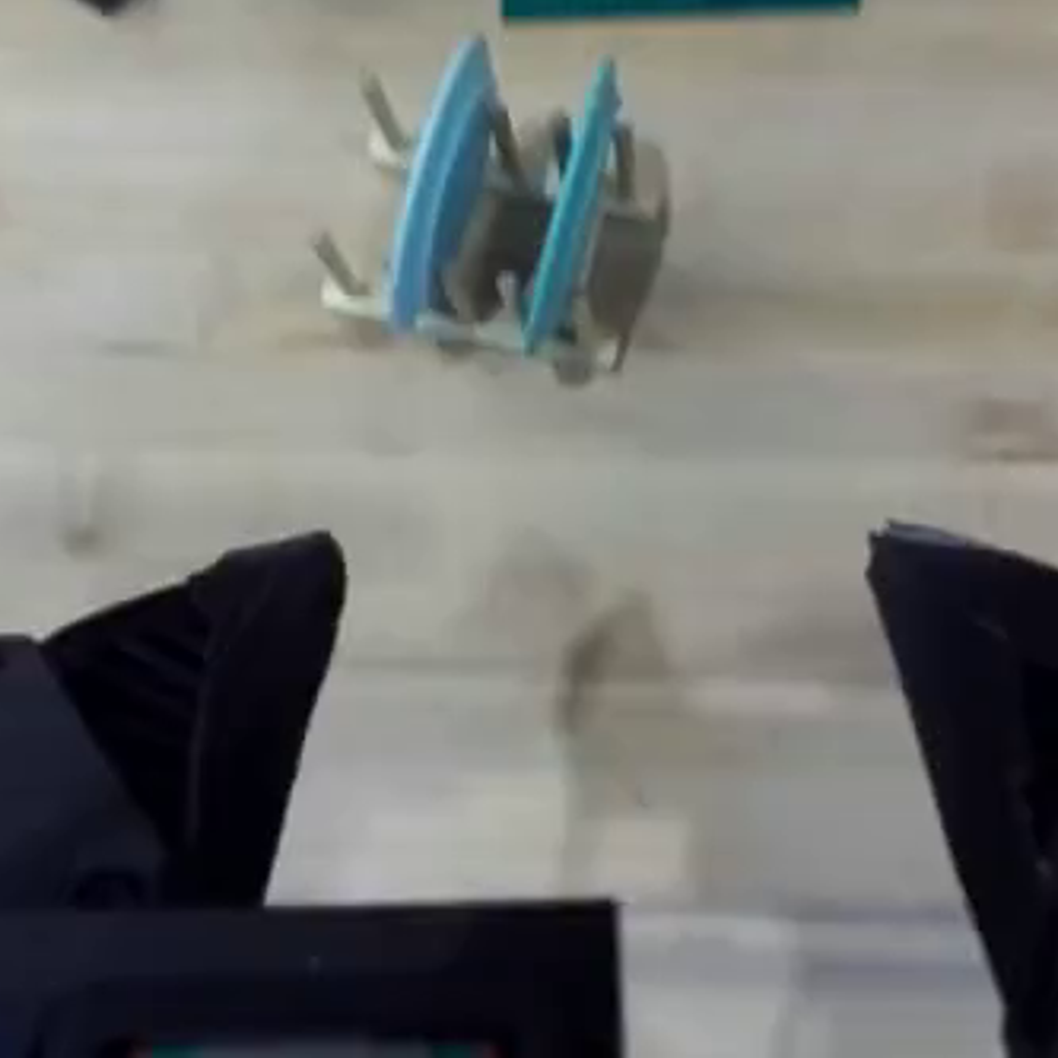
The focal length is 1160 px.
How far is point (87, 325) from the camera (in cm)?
50.2
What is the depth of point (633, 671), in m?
0.459
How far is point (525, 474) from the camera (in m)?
0.477
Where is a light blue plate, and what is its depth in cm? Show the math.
Pixel: (452, 150)
Endpoints: (394, 328), (488, 48)
Apparent span = √((488 - 394)² + (328 - 48)²) = 295 px
Actual span ≈ 10.4 cm
Distance = focal length · actual span / apparent span = 1160 · 10.4 / 295 = 40.9 cm
